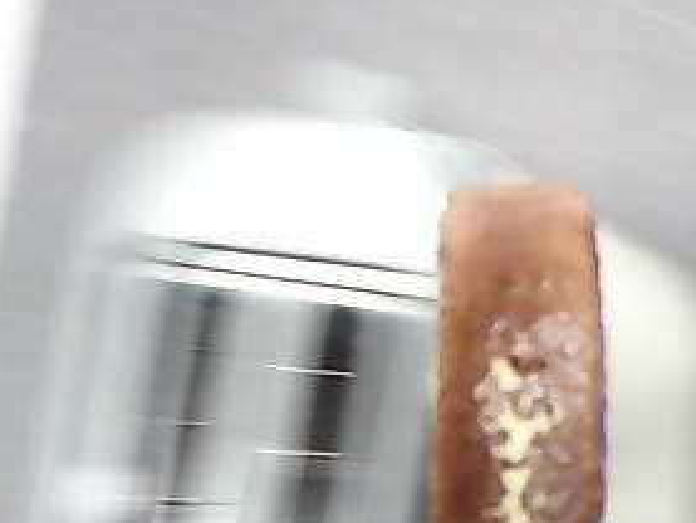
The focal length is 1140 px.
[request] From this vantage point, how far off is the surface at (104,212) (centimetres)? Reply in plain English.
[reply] Close to 70.6cm.
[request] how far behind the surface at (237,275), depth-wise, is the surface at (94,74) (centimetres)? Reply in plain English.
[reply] My estimate is 35.6cm.
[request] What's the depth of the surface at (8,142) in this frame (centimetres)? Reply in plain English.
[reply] Approximately 77.3cm.
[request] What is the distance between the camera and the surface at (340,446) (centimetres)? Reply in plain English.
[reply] 34.9cm, roughly.
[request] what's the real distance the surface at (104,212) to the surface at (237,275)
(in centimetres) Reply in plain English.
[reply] Straight line: 34.6cm.
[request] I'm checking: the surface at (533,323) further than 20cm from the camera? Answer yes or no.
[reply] no
